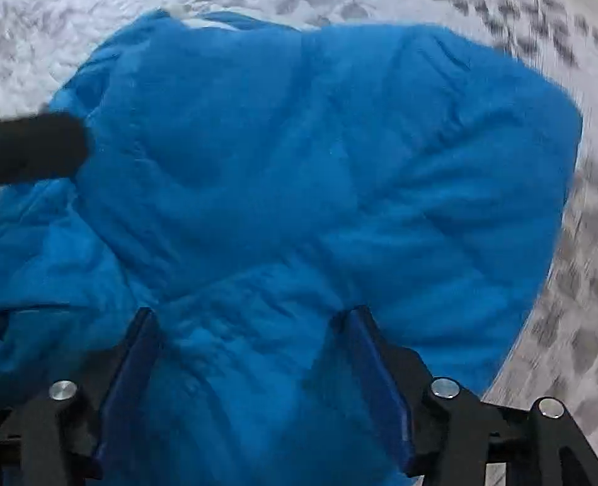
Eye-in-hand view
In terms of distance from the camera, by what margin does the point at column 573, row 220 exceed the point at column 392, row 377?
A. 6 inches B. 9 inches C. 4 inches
C. 4 inches
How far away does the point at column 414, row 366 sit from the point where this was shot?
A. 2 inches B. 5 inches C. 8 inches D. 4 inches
D. 4 inches
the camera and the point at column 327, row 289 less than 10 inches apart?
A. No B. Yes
B. Yes
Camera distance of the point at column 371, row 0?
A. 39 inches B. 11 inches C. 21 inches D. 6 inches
B. 11 inches
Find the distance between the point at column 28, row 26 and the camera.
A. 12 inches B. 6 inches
A. 12 inches
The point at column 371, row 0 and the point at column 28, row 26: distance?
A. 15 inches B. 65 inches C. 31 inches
A. 15 inches
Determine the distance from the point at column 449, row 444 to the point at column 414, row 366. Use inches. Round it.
1 inch
